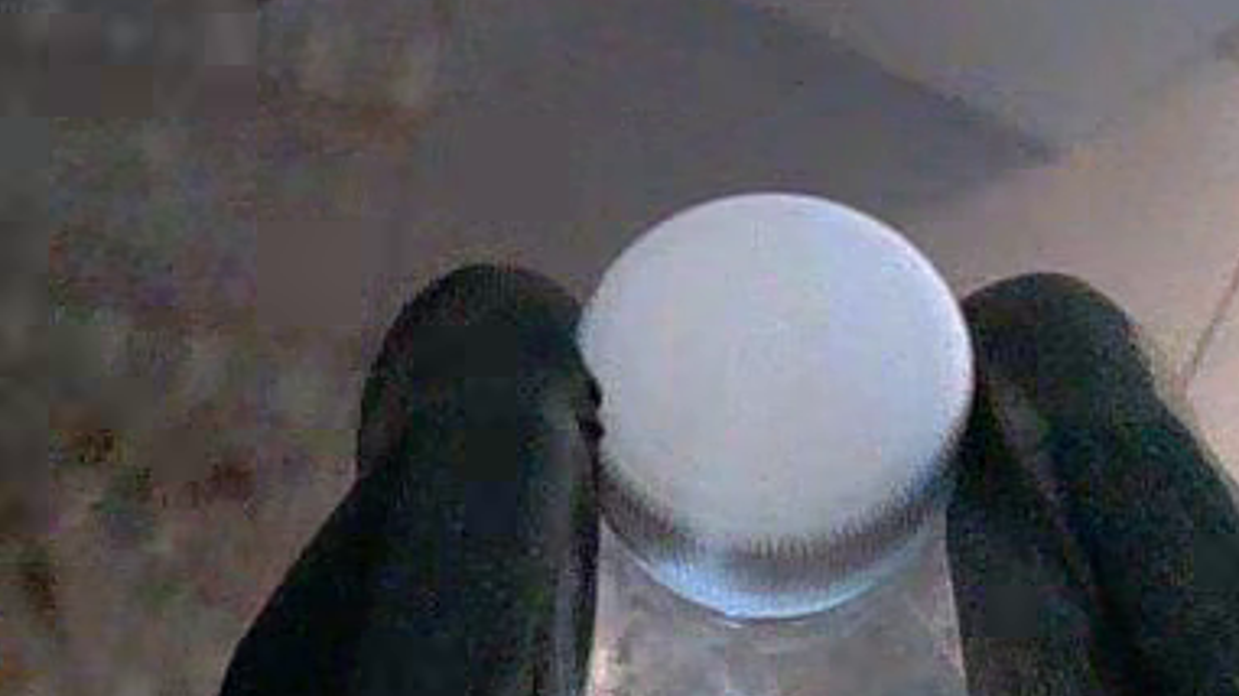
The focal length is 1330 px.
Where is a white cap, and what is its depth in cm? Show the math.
Position in the image: (778, 346)
Endpoints: (755, 198), (811, 610)
Span in the image = √((811 − 755)² + (610 − 198)²) = 416 px
True span ≈ 3.0 cm
Depth = focal length × true span / span in the image = 1330 × 3.0 / 416 = 9.6 cm
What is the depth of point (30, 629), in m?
0.65
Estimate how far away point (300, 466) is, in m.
0.65
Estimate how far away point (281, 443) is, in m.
0.65
